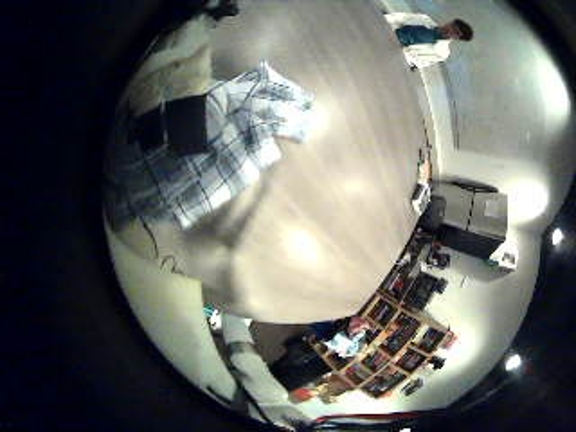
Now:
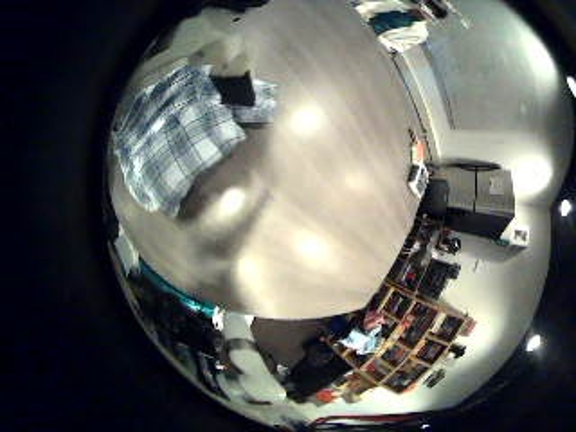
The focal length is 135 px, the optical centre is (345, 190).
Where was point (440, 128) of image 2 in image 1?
[444, 146]
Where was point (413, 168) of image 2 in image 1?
[418, 187]
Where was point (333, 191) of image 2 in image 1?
[345, 204]
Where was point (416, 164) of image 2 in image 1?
[422, 184]
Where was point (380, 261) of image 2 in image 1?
[378, 274]
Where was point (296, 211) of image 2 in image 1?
[307, 222]
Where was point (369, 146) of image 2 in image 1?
[383, 162]
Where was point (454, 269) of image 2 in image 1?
[441, 283]
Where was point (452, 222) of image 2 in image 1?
[444, 238]
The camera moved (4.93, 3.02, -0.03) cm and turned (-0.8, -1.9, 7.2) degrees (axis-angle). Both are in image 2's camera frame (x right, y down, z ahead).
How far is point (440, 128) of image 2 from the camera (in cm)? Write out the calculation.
Match in image 1: (444, 146)
Lens distortion: too large to triangulate
Depth by eye ≈ 154.3 cm
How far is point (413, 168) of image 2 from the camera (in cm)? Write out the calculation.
Match in image 1: (418, 187)
Lens distortion: small
Without the rotation = (418, 187) rotated by (0.8, 1.9, -7.2) degrees = (423, 175)
Disparity in x = 423 − 413 = 10 px
Pixels from centre = 423 − 345 = 78 px
Depth = (focal length × move right − pixels from centre × move ahead) / disparity = (135 × 4.93 − 78 × (-0.03)) / 10 = (665.55 − (-2.34)) / 10 = 667.89 / 10 = 66.8 cm
